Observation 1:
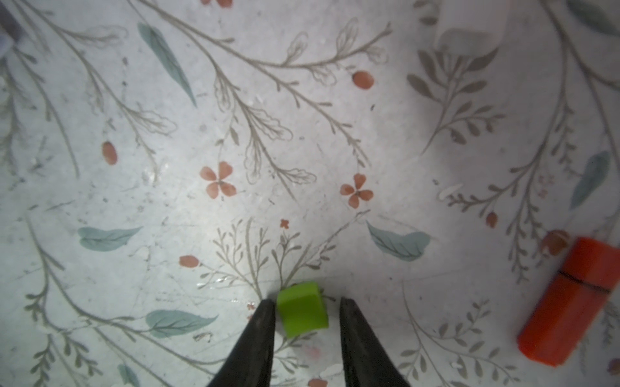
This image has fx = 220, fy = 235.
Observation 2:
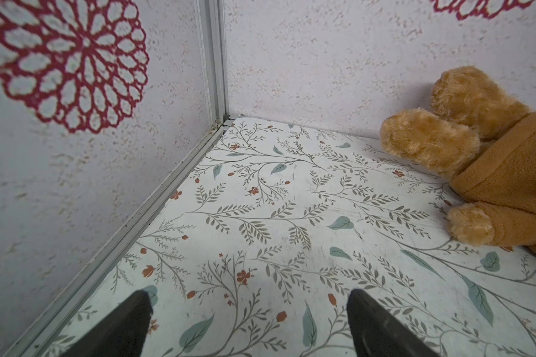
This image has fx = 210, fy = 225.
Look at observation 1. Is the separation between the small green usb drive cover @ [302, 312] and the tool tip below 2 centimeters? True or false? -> True
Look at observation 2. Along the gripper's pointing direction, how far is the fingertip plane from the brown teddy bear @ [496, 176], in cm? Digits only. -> 14.8
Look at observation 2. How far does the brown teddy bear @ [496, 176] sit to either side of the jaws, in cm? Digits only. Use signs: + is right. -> +26.9
